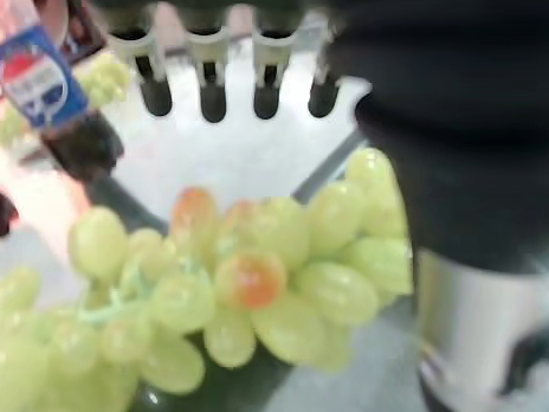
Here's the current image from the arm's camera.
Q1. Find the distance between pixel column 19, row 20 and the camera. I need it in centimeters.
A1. about 27.6 cm

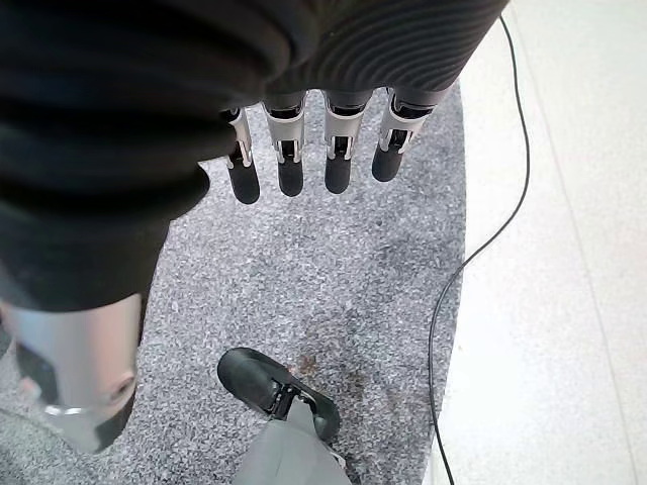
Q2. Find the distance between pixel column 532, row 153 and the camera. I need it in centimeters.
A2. about 64.6 cm

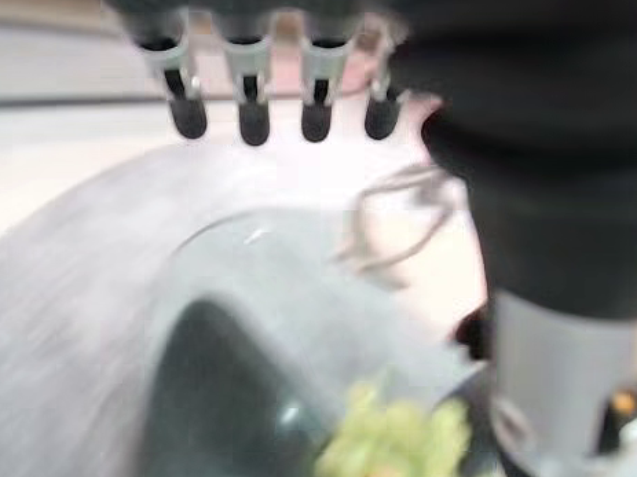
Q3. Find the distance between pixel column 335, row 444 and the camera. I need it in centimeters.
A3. about 33.6 cm

